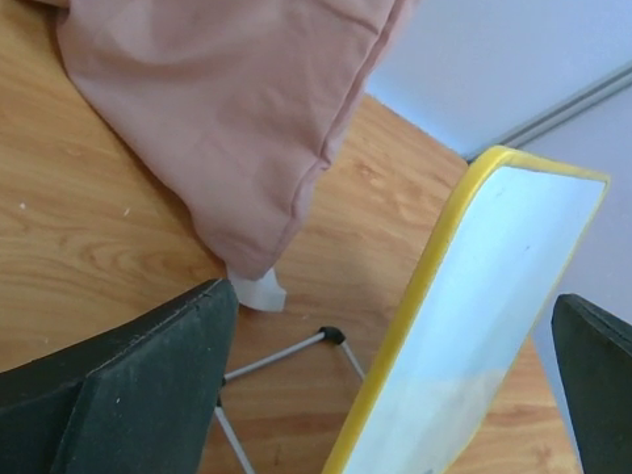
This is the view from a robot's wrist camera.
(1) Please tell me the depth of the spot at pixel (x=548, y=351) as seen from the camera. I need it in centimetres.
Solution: The spot at pixel (x=548, y=351) sits about 86.5 centimetres away.
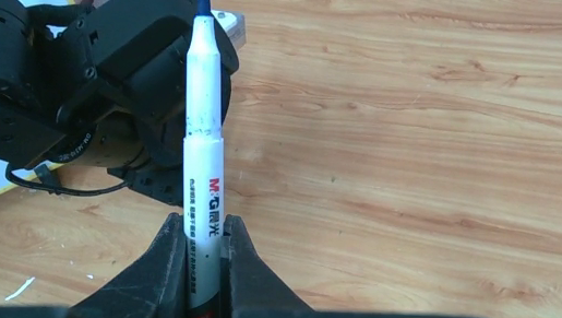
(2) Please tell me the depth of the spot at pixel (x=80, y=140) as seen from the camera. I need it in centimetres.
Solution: The spot at pixel (x=80, y=140) sits about 25.3 centimetres away.
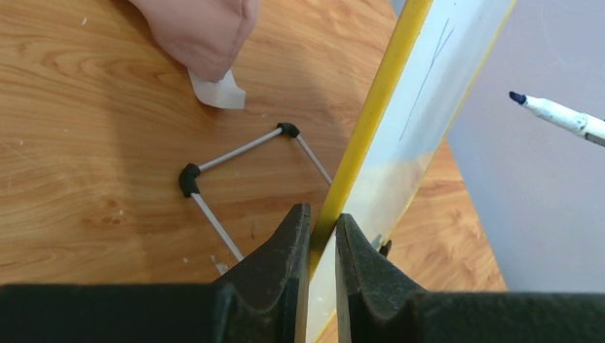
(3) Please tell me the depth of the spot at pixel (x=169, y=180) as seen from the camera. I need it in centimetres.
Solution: The spot at pixel (x=169, y=180) sits about 28.9 centimetres away.
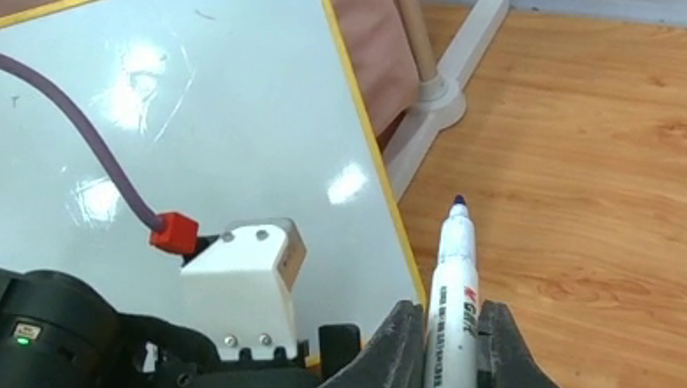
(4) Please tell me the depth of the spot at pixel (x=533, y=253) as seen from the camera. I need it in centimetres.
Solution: The spot at pixel (x=533, y=253) sits about 57.8 centimetres away.
